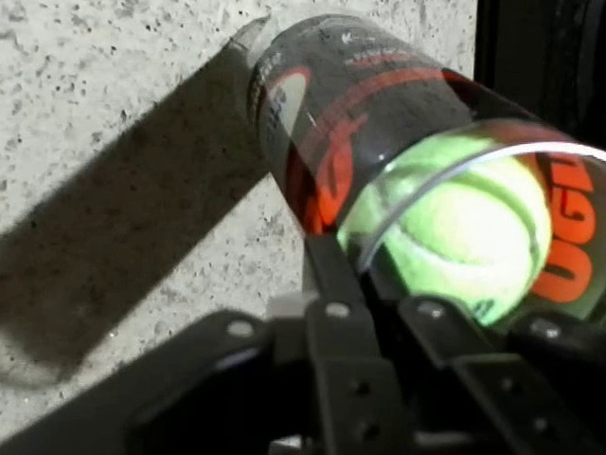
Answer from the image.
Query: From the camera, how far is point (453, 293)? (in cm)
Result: 18.3
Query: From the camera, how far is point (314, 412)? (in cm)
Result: 9.9
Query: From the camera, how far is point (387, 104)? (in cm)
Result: 18.2
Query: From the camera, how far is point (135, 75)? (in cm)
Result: 30.6
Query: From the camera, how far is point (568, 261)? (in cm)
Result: 20.3
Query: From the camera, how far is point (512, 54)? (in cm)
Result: 48.8
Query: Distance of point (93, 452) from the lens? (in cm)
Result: 8.9
